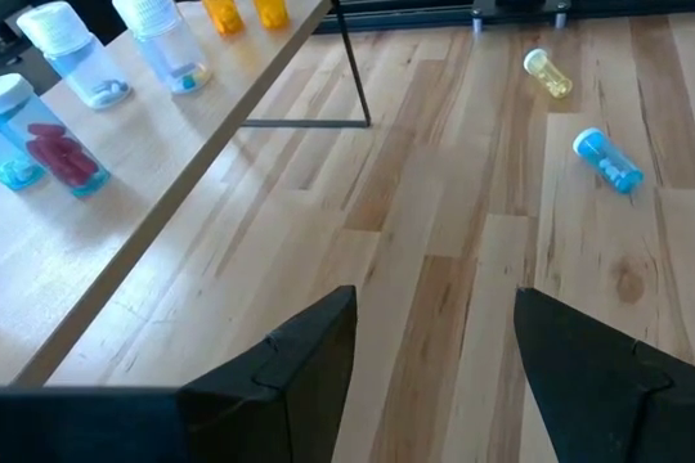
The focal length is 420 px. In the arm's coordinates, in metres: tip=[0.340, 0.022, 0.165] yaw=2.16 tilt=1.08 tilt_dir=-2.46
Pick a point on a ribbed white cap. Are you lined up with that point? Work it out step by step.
Ribbed white cap: at (152, 21)
Spot straight below the gripper: below the image
Offset right in the image ≈ -0.176 m
Offset up in the image ≈ 0.227 m
Image right, in the arm's axes = (cos(yaw), sin(yaw)) = (cos(2.16), sin(2.16)) = (-0.556, 0.831)
Image up, in the arm's axes = (-sin(yaw), cos(yaw)) = (-0.831, -0.556)
Move = offset right × image right + offset up × image up = -0.176 × (-0.556, 0.831) + 0.227 × (-0.831, -0.556) = (-0.091, -0.272) m
Goal = tip + move = (0.340, 0.022) + (-0.091, -0.272) = (0.249, -0.250) m
Distance to move = √((-0.091)² + (-0.272)²) = 0.287 m
Lined up (within 0.02 m)? 0.287 ≥ 0.02, so no
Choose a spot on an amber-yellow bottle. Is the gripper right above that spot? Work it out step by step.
Amber-yellow bottle: at (224, 26)
Spot straight below the gripper: below the image
Offset right in the image ≈ -0.163 m
Offset up in the image ≈ 0.296 m
Image right, in the arm's axes = (cos(yaw), sin(yaw)) = (cos(2.16), sin(2.16)) = (-0.556, 0.831)
Image up, in the arm's axes = (-sin(yaw), cos(yaw)) = (-0.831, -0.556)
Move = offset right × image right + offset up × image up = -0.163 × (-0.556, 0.831) + 0.296 × (-0.831, -0.556) = (-0.155, -0.300) m
Goal = tip + move = (0.340, 0.022) + (-0.155, -0.300) = (0.185, -0.278) m
Distance to move = √((-0.155)² + (-0.300)²) = 0.338 m
Lined up (within 0.02 m)? 0.338 ≥ 0.02, so no
